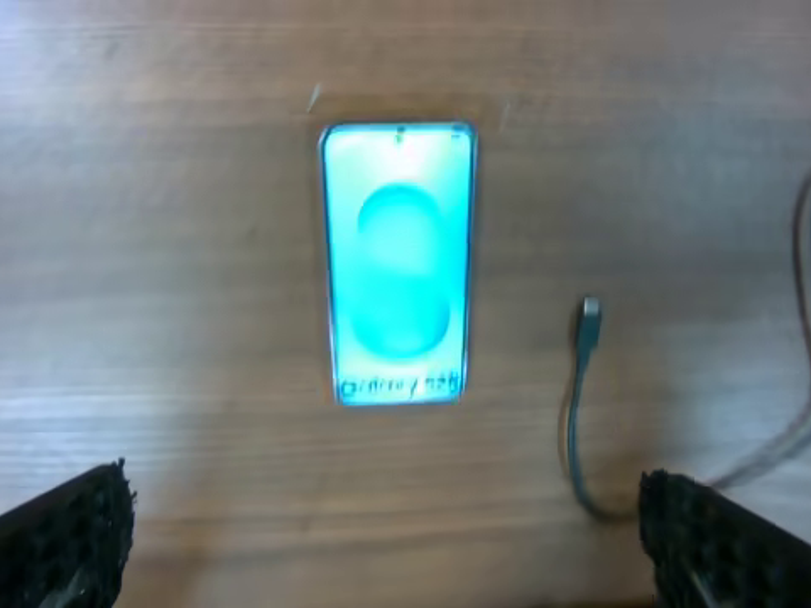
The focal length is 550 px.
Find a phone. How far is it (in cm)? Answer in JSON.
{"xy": [399, 166], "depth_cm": 25.1}
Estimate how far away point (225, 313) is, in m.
0.279
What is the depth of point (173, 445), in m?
0.307
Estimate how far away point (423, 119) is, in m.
0.252
